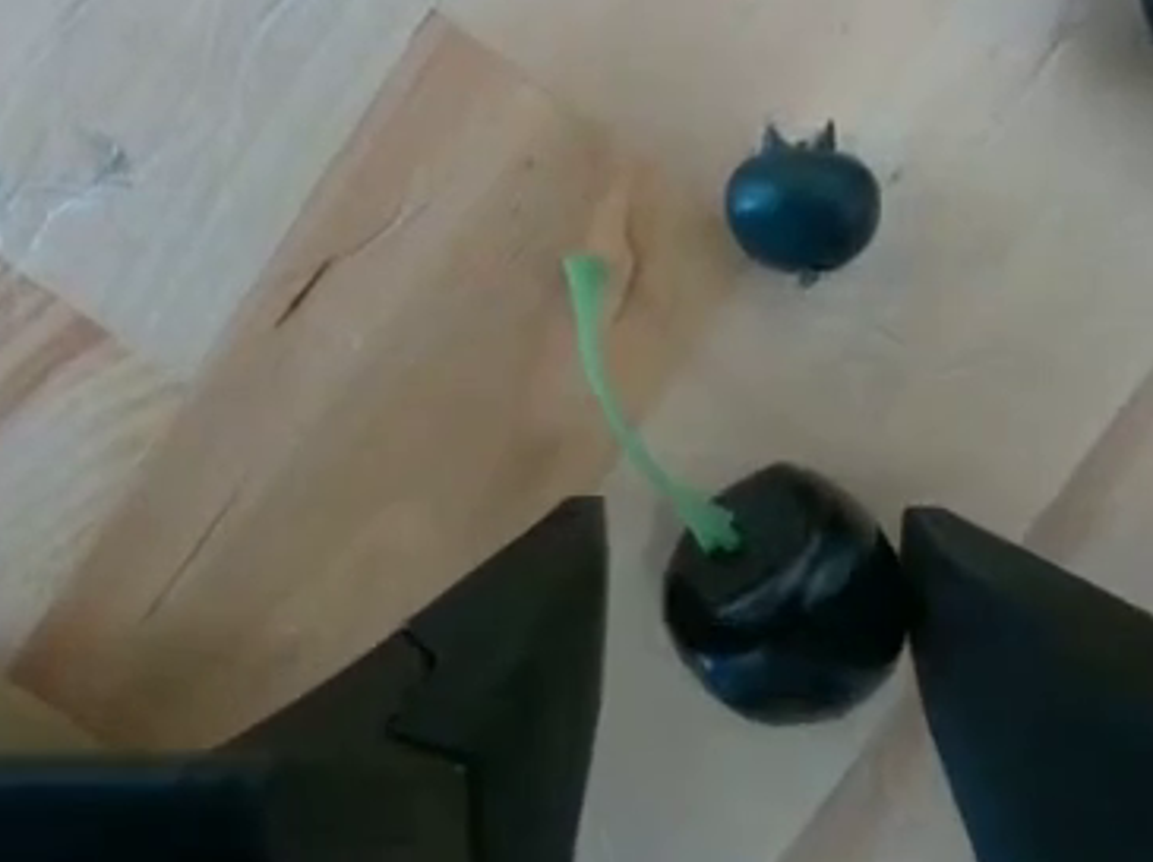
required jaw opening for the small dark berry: 1.4 cm
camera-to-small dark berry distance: 9.8 cm
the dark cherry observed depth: 9.3 cm
